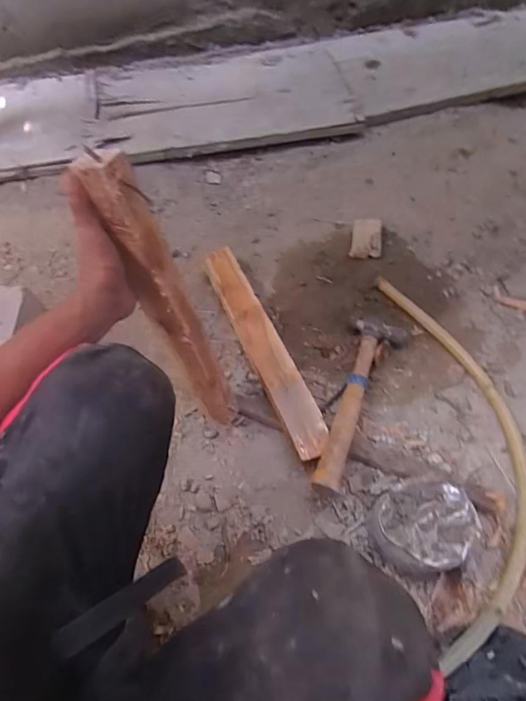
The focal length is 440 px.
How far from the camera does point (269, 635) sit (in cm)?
24.5

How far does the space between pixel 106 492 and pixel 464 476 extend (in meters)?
0.496

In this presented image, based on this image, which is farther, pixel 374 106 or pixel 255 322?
pixel 374 106

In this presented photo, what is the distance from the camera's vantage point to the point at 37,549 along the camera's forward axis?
0.330 meters

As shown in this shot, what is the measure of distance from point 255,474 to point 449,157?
815 millimetres

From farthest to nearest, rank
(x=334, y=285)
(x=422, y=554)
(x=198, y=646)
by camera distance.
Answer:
1. (x=334, y=285)
2. (x=422, y=554)
3. (x=198, y=646)

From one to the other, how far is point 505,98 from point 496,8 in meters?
0.292

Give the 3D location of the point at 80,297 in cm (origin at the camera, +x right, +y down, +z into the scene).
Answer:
(-18.3, -5.3, 43.7)

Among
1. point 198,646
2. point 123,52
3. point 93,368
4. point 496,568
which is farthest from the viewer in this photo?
point 123,52

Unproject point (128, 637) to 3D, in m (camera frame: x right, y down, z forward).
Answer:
(-0.112, 0.237, 0.362)

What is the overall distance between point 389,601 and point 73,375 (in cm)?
28.9

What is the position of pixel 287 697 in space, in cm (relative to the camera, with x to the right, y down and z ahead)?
(1.3, 18.0, 22.6)

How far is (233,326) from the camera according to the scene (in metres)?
0.772

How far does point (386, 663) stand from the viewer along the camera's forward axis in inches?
9.22

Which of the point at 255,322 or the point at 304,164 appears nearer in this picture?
the point at 255,322

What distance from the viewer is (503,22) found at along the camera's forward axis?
1.134 meters

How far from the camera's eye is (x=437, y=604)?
574 millimetres

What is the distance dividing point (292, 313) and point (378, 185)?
15.63 inches

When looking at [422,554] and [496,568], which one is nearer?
[422,554]

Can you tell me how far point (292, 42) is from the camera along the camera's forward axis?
1.097 m

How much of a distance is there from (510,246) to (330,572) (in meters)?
0.821

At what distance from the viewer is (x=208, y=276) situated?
851mm

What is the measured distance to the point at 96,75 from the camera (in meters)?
1.083
